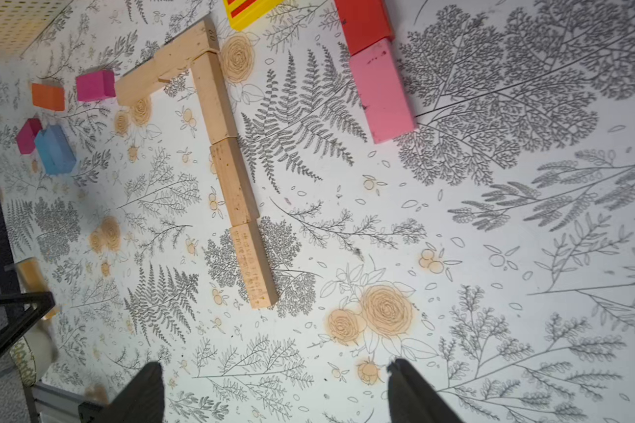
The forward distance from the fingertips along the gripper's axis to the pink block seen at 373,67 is 17.6 centimetres.
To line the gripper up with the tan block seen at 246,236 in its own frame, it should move 2.6 centimetres to the left and 8.3 centimetres down.
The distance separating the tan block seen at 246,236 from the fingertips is 21.1 centimetres.
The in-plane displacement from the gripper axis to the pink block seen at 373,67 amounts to 6.8 centimetres to the right and 5.8 centimetres up.
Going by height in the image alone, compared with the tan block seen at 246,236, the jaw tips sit lower.
